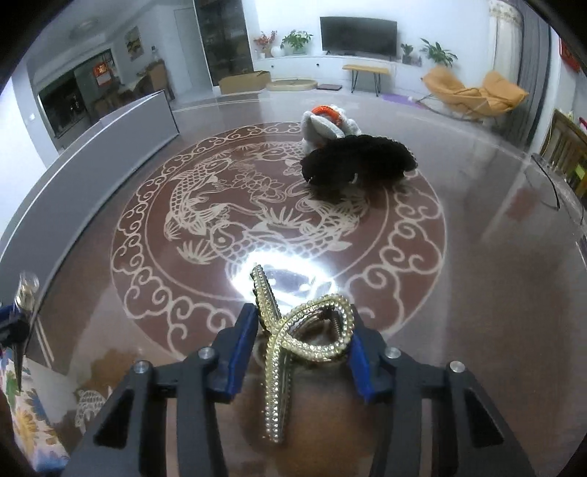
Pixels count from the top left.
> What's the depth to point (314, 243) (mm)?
166 millimeters.
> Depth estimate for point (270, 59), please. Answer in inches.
77.1 inches or so.
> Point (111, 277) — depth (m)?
I'd say 0.168 meters.
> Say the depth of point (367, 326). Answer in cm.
Its depth is about 12.6 centimeters.
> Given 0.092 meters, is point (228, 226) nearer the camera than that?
No.
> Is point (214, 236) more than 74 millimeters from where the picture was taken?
Yes.
